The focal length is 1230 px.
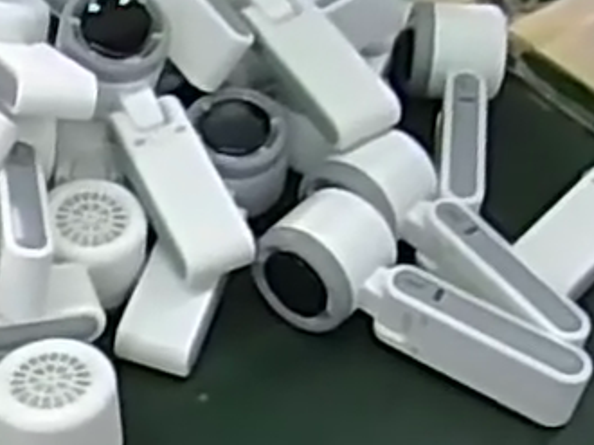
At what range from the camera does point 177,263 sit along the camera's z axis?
2.017 ft

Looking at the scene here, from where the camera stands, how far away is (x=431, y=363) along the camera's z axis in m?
0.621

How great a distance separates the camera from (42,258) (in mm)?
538

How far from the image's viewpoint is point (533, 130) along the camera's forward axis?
0.752 metres

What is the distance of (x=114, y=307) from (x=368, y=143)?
0.158 meters

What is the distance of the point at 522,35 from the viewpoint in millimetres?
821

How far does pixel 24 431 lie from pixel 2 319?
0.174 feet

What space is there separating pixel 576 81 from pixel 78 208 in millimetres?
338

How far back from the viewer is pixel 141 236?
61.6cm

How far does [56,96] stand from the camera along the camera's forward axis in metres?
0.562

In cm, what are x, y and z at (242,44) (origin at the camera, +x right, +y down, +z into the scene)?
(-3.0, -9.5, 66.2)

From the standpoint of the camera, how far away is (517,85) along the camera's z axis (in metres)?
0.788

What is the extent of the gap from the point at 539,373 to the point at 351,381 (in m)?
0.092

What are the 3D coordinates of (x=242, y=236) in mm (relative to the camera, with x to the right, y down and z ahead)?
(-28, 7, 620)

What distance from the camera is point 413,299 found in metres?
0.609

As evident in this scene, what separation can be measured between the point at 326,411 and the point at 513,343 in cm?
9.6

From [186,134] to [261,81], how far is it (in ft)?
0.274

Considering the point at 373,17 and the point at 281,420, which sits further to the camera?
the point at 373,17

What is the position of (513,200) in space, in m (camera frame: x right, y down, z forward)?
(0.118, -0.012, 0.696)
